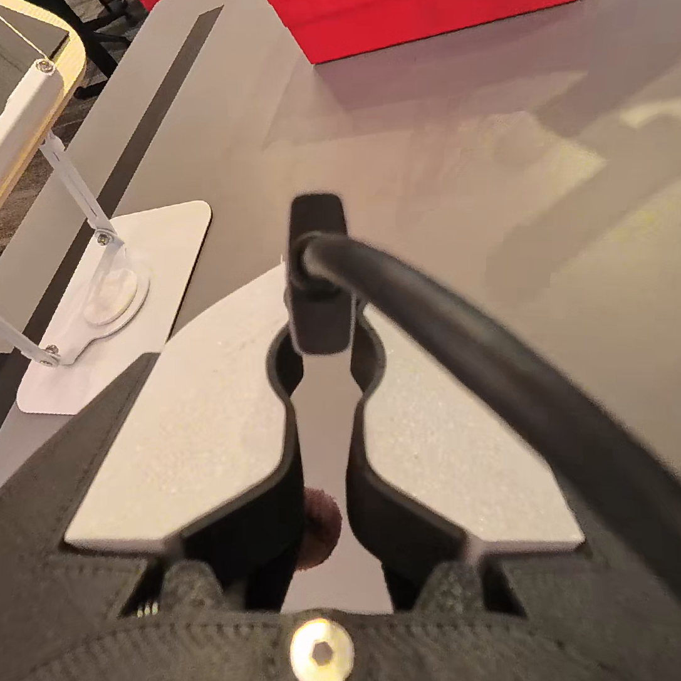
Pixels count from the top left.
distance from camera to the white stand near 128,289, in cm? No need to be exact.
47cm
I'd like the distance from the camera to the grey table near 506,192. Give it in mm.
356mm
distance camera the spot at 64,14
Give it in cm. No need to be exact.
217cm
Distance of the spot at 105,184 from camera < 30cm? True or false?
false
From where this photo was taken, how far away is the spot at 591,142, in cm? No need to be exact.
35cm
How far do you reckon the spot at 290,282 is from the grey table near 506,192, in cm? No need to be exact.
31cm
